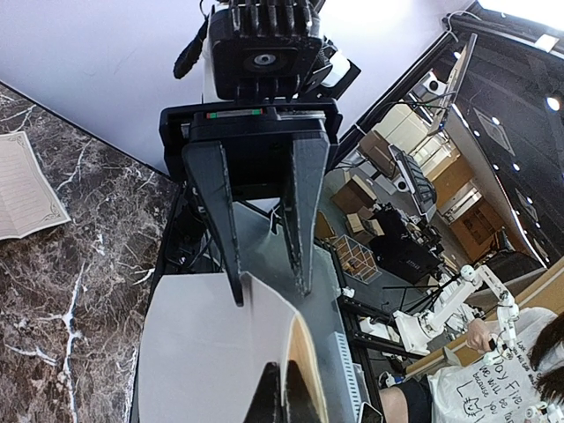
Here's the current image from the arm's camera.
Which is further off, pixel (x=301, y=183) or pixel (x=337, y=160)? pixel (x=337, y=160)
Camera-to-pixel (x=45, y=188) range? about 16 inches
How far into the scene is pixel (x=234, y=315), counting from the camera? about 6 inches
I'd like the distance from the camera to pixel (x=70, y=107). about 24 inches
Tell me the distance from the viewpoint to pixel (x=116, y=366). about 13 inches
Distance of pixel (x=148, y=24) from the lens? about 20 inches
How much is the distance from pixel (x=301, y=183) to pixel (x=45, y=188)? about 19 inches
